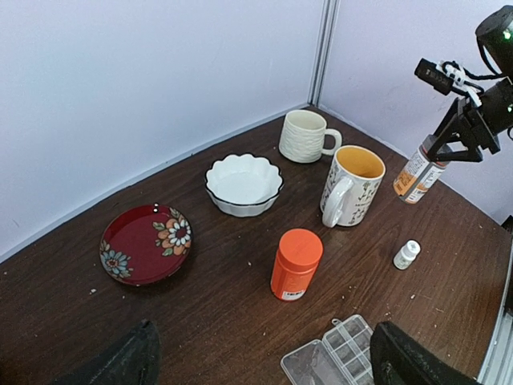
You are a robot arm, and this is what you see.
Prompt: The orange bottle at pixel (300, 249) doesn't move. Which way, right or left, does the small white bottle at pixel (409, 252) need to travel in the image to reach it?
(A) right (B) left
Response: (B)

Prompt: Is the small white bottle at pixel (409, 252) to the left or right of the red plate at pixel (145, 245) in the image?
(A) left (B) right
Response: (B)

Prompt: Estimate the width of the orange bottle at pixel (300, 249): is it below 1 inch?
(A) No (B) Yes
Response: (A)

